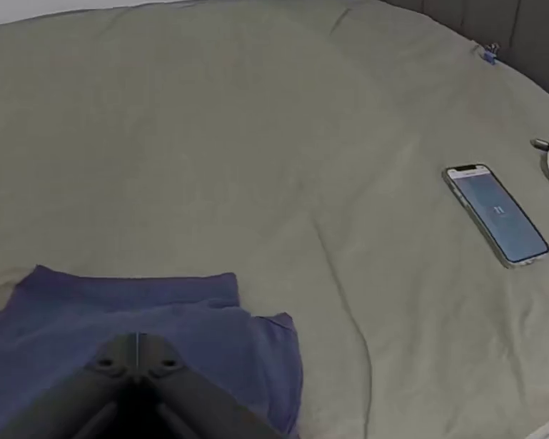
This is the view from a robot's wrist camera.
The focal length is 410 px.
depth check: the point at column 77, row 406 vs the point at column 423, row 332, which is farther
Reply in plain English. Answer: From the camera's viewpoint, the farther of the point at column 77, row 406 and the point at column 423, row 332 is the point at column 423, row 332.
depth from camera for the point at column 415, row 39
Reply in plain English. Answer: The distance from the camera to the point at column 415, row 39 is 74.9 cm.
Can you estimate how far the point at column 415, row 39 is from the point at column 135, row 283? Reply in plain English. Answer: Straight-line distance, the point at column 135, row 283 to the point at column 415, row 39: 72.1 cm.
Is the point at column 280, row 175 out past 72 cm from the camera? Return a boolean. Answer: False
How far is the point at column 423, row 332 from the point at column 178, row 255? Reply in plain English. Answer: The direct distance between the point at column 423, row 332 and the point at column 178, row 255 works out to 21.0 cm.
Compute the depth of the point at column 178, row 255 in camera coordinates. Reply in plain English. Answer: The estimated depth of the point at column 178, row 255 from the camera is 33.3 cm.
